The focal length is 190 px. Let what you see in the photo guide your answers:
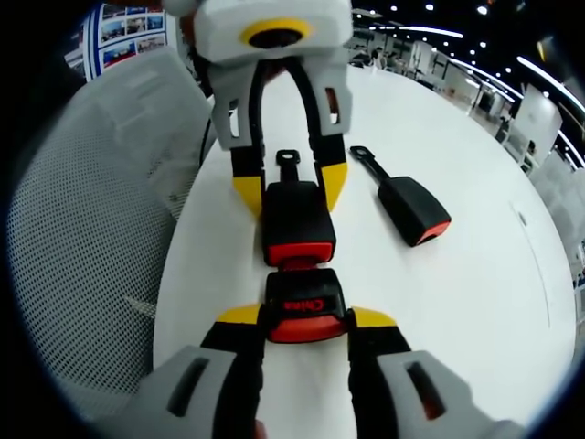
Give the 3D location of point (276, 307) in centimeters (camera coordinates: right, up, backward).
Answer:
(-1.3, -4.8, -10.4)

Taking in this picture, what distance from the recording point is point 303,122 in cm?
29.5

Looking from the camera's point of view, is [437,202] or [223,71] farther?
[437,202]

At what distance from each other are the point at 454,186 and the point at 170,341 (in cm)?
39.0

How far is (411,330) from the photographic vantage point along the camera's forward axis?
11.5 centimetres

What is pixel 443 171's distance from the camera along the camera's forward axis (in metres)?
0.24

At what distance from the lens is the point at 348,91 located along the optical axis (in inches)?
4.17

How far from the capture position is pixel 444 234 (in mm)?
170

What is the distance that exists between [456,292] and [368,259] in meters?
0.10

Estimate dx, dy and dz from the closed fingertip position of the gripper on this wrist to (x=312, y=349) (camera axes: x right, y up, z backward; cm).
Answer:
(0.5, -2.3, 1.5)

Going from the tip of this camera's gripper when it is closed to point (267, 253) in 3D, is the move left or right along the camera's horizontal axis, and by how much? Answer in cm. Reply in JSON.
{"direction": "left", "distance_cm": 2.5}

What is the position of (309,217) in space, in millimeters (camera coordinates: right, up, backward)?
(8, 5, -138)

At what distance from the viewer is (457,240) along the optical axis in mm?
166

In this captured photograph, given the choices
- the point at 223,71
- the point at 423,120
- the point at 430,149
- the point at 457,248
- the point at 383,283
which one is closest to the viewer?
the point at 223,71

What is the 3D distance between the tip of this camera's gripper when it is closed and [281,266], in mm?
37

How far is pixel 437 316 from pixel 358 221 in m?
0.12

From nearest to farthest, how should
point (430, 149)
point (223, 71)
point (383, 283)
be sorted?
1. point (223, 71)
2. point (383, 283)
3. point (430, 149)

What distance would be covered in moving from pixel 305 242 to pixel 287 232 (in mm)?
14

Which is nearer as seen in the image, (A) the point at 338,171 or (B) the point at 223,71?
(B) the point at 223,71

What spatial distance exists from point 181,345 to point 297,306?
9.6 cm

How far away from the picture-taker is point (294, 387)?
94 millimetres

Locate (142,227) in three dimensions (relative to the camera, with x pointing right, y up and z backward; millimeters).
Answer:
(-159, -4, -149)

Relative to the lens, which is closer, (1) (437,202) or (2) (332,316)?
(2) (332,316)

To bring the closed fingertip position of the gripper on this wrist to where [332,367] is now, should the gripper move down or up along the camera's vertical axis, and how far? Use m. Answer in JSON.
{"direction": "down", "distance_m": 0.035}

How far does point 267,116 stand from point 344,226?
25.7cm

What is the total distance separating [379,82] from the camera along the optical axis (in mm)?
640

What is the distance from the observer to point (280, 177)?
0.672 feet
